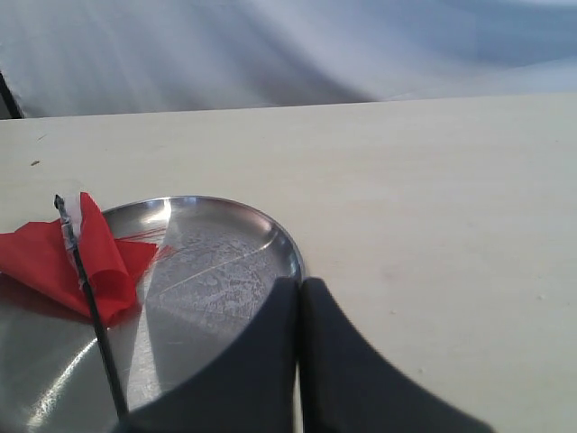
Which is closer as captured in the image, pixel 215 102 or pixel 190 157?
pixel 190 157

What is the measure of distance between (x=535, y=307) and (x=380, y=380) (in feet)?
1.06

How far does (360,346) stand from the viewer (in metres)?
0.08

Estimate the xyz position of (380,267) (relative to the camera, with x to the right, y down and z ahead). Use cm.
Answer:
(8.0, 6.1, 38.5)

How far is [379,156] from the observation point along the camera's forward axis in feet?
1.78

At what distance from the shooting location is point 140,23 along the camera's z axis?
0.99 m

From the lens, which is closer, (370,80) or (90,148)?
(90,148)

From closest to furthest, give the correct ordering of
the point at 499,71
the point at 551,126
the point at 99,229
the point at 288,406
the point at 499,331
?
the point at 288,406
the point at 499,331
the point at 99,229
the point at 551,126
the point at 499,71

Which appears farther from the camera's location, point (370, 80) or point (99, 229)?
point (370, 80)

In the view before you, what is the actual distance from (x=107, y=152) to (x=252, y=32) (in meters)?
0.50

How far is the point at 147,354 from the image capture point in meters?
0.32

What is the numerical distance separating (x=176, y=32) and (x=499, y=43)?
2.251 feet

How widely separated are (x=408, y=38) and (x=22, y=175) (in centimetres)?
76.5

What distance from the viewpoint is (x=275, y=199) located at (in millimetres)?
482

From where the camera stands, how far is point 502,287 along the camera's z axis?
0.36 meters

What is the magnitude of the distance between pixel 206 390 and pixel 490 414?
27.0 centimetres

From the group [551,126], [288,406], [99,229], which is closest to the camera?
[288,406]

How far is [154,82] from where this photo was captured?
106.3cm

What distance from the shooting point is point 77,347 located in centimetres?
33.1

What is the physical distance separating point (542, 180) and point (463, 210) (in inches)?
4.16

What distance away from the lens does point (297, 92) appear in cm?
103.9

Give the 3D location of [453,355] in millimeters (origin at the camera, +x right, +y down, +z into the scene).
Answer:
(114, 109, 309)

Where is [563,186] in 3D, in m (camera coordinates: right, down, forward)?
(0.286, -0.012, 0.464)
